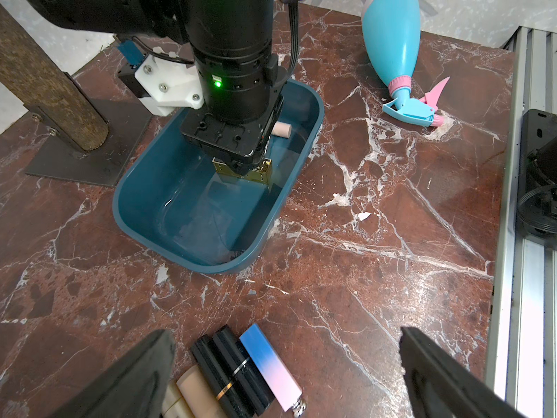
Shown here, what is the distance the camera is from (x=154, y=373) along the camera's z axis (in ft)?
0.283

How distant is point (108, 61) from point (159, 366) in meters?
0.544

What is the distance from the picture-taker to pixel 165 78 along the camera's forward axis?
0.198 metres

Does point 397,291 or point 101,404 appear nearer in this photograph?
point 101,404

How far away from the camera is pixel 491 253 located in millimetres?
260

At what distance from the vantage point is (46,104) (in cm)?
28.3

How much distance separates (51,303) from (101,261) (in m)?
0.061

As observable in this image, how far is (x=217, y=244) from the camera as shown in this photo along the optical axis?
281mm

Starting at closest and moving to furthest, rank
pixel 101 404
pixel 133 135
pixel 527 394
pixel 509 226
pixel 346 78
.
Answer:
1. pixel 101 404
2. pixel 527 394
3. pixel 509 226
4. pixel 133 135
5. pixel 346 78

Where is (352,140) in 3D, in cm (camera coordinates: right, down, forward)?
(10.9, -9.3, 33.8)

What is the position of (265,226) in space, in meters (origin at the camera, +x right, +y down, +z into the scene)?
(-0.012, 0.015, 0.220)

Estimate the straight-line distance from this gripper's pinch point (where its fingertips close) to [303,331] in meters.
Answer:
0.162

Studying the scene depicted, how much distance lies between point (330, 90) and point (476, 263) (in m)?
0.305

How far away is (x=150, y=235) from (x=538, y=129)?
1.727 feet

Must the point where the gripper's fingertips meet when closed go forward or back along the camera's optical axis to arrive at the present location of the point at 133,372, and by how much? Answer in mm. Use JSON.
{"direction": "back", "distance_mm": 20}

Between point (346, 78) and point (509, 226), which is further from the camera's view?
point (346, 78)

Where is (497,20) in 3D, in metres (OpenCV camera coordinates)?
(0.417, -0.336, 0.430)

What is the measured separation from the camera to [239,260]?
0.209 meters

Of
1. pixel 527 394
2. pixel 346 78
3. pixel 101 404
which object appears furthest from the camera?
pixel 346 78

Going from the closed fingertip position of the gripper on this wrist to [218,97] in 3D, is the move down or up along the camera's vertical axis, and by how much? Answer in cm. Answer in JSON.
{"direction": "up", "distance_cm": 12.8}

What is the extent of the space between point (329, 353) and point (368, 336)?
0.140 ft

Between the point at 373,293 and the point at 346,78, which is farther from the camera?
the point at 346,78

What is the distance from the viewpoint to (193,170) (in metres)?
0.327

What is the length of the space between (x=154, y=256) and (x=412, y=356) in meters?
0.280

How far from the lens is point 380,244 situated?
0.895ft

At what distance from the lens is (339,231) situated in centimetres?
28.2

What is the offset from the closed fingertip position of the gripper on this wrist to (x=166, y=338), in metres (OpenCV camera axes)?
(-0.048, -0.001, 0.000)
